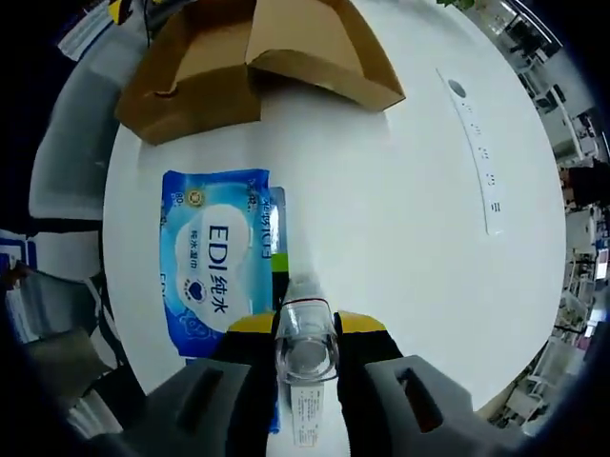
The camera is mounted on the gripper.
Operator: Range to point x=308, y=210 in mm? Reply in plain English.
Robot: Point x=308, y=210 sits about 194 mm away.
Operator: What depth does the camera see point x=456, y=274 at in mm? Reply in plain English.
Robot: I'd say 190 mm.
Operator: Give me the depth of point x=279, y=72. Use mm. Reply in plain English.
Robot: About 127 mm.
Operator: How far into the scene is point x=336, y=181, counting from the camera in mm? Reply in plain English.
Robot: Looks like 197 mm.
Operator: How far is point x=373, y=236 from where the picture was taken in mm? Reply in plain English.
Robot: Approximately 193 mm.
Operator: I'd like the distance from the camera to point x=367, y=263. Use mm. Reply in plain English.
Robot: It's 190 mm away.
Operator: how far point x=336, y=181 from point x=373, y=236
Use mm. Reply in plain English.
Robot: My estimate is 66 mm.
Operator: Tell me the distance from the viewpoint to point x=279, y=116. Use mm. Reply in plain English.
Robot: Roughly 202 mm from the viewpoint.
